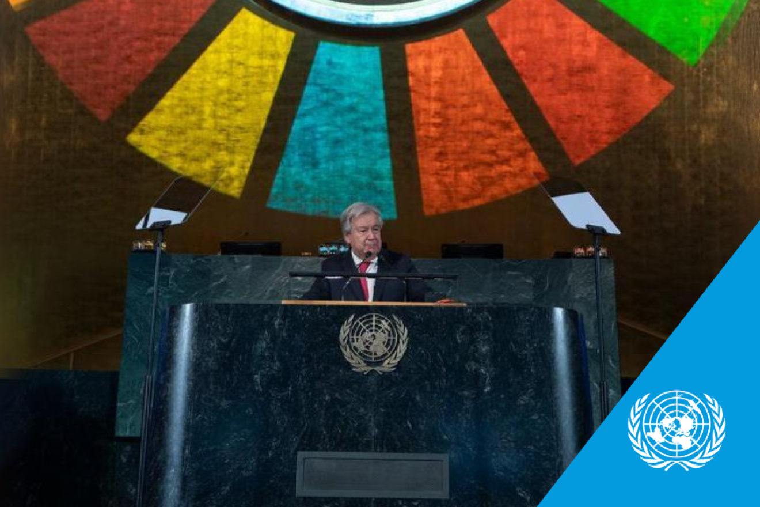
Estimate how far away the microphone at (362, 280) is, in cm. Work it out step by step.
Edges: (367, 251), (364, 300)
True size across the view ~ 18.4 cm
Apparent size = sqrt((367 - 364)**2 + (300 - 251)**2) = 49 px
Focal length ~ 930 px
Depth = focal length * true size / apparent size = 930 * 18.4 / 49 = 349.2 cm
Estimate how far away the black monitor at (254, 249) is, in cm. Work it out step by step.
Edges: (219, 248), (282, 248)
True size across the view ~ 33.9 cm
Apparent size = 282 - 219 = 63 px
Depth = focal length * true size / apparent size = 930 * 33.9 / 63 = 500.4 cm
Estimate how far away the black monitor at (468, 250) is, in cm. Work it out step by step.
Edges: (440, 250), (504, 251)
True size across the view ~ 34.5 cm
Apparent size = sqrt((504 - 440)**2 + (251 - 250)**2) = 64 px
Depth = focal length * true size / apparent size = 930 * 34.5 / 64 = 501.3 cm
